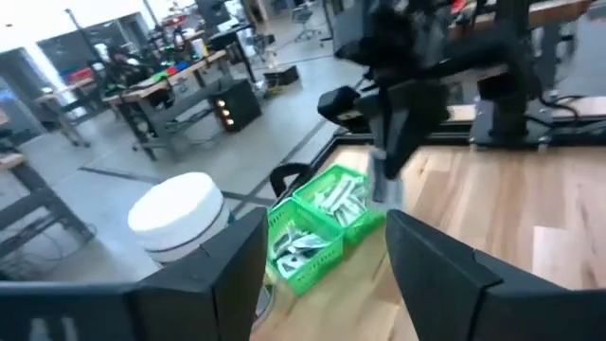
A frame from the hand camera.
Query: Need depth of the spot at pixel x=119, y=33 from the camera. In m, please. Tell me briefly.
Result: Looks like 4.30 metres.
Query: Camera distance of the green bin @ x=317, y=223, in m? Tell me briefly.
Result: 0.50 metres.
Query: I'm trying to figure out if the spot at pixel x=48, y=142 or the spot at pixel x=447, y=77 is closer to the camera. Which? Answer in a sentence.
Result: The spot at pixel x=447, y=77 is closer to the camera.
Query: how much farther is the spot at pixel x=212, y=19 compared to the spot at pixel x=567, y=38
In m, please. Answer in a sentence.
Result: It's 1.11 metres farther away.
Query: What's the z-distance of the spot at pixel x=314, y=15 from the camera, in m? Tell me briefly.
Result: Looks like 5.75 metres.
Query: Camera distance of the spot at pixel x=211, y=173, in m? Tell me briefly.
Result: Somewhere near 2.98 metres.
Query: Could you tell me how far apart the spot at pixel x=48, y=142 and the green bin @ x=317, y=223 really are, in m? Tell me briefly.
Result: roughly 6.35 metres
